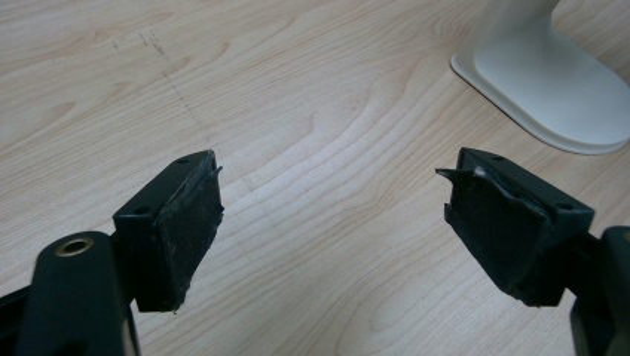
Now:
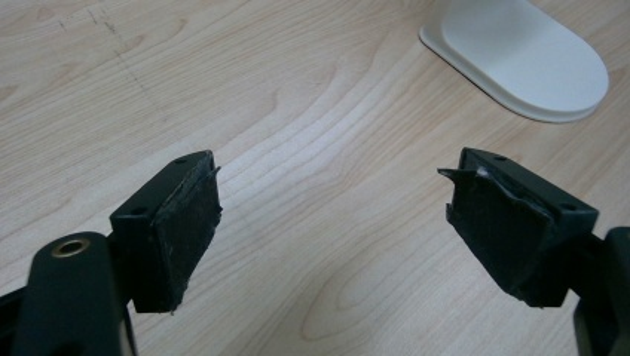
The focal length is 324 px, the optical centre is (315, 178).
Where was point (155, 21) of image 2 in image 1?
[200, 44]
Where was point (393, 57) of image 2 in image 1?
[424, 84]
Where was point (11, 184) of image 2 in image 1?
[68, 194]
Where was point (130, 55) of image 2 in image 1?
[176, 76]
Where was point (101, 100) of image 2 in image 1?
[150, 117]
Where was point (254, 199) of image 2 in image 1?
[292, 218]
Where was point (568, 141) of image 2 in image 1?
[599, 173]
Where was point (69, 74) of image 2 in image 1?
[121, 92]
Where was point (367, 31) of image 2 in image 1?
[400, 59]
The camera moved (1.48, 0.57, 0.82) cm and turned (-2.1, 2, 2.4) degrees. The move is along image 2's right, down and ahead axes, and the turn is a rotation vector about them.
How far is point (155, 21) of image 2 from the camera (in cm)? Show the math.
Match in image 1: (200, 44)
Lens distortion: small
With the camera's turn undone = (200, 44) rotated by (2.1, -2, -2.4) degrees = (179, 33)
Disparity in x = 179 - 155 = 24 px
Pixels from centre = 179 - 315 = -136 px
Depth = (focal length * move right - pixels from centre * move ahead) / disparity = (324 * 1.48 - (-136) * 0.82) / 24 = (479.52 - (-111.52)) / 24 = 591.04 / 24 = 24.6 cm
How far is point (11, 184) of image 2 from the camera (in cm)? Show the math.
Match in image 1: (68, 194)
Lens distortion: small
With the camera's turn undone = (68, 194) rotated by (2.1, -2, -2.4) degrees = (51, 193)
Disparity in x = 51 - 11 = 40 px
Pixels from centre = 51 - 315 = -264 px
Depth = (focal length * move right - pixels from centre * move ahead) / disparity = (324 * 1.48 - (-264) * 0.82) / 40 = (479.52 - (-216.48)) / 40 = 696 / 40 = 17.4 cm
